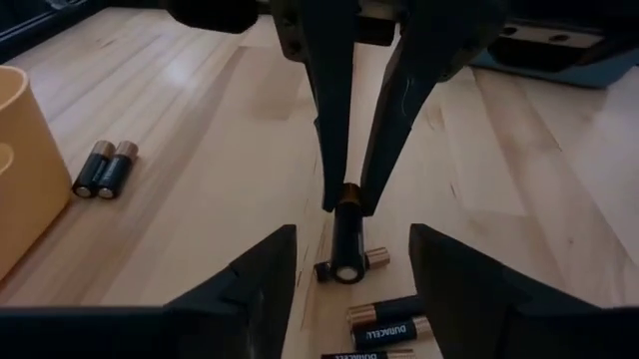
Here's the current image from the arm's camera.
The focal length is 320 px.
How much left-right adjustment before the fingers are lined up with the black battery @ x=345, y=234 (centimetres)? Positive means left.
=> 0.2
